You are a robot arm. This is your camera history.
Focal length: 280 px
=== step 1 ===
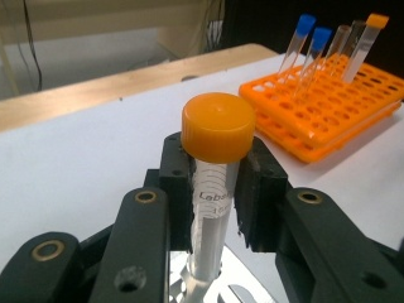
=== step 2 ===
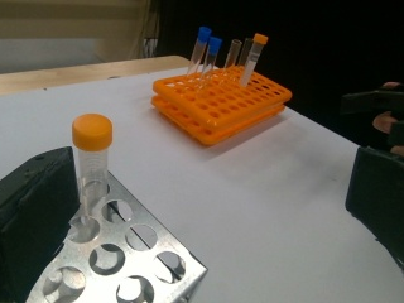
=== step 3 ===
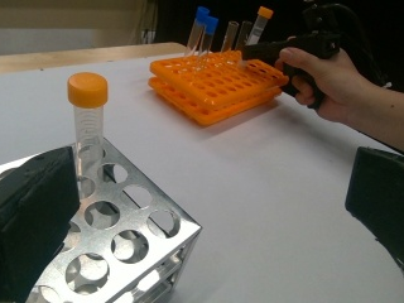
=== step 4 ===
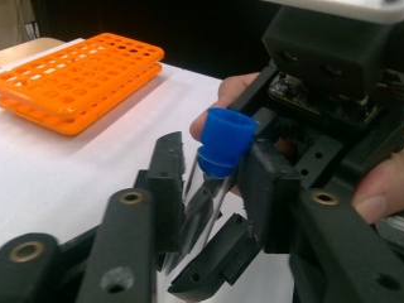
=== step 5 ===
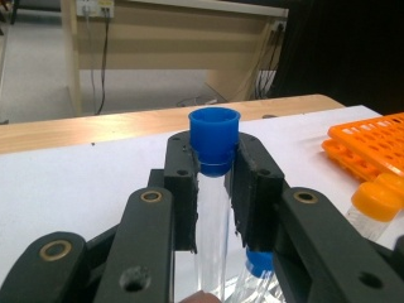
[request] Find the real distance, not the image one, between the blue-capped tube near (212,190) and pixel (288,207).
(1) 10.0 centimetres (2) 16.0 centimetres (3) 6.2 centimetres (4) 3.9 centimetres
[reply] (4)
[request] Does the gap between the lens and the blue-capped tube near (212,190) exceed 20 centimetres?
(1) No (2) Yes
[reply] (1)
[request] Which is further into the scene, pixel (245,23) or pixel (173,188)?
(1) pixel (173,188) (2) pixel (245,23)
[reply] (2)
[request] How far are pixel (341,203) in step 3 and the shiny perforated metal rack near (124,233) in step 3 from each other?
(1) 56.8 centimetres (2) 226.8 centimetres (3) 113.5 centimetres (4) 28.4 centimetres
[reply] (4)
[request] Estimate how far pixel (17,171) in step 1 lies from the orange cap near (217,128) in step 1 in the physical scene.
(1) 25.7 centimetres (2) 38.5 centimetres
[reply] (1)
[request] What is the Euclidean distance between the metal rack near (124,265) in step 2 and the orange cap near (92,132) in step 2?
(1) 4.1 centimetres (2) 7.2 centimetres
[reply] (2)
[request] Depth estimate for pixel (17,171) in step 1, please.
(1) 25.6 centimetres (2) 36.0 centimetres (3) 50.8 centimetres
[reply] (1)
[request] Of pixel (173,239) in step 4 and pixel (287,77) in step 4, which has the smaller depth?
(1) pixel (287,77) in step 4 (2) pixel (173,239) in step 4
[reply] (2)
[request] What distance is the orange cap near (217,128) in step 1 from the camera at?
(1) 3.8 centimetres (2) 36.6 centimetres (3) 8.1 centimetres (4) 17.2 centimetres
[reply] (3)
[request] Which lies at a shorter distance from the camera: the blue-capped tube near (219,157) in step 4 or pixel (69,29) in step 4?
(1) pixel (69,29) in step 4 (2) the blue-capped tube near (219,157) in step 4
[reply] (2)
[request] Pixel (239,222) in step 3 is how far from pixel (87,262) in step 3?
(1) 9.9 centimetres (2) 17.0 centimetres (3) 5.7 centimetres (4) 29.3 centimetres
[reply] (2)
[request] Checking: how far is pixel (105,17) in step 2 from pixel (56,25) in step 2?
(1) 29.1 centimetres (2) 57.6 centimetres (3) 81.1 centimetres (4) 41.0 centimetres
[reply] (1)
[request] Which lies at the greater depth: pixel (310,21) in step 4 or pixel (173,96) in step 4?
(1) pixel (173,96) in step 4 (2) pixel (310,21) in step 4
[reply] (1)
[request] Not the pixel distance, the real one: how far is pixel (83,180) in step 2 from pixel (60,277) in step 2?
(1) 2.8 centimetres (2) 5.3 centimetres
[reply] (2)
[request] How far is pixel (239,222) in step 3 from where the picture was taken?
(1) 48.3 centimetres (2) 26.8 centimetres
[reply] (2)
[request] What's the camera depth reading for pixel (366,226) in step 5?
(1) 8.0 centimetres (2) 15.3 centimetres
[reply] (2)
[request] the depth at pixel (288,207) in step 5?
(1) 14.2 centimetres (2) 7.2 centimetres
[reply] (2)
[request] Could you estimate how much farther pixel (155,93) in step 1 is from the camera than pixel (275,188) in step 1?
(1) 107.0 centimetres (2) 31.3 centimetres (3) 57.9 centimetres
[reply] (2)
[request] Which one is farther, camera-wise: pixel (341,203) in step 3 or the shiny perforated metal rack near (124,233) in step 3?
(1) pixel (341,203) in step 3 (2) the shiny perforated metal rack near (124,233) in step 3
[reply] (1)
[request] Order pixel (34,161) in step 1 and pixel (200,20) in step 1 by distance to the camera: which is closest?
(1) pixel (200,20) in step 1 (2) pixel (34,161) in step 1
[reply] (2)
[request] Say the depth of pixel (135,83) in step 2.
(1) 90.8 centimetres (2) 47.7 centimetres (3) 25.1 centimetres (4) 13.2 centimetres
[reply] (2)
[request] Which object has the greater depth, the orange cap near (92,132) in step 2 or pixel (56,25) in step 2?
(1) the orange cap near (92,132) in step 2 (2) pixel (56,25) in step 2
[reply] (2)
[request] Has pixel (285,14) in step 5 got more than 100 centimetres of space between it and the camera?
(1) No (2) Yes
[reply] (2)
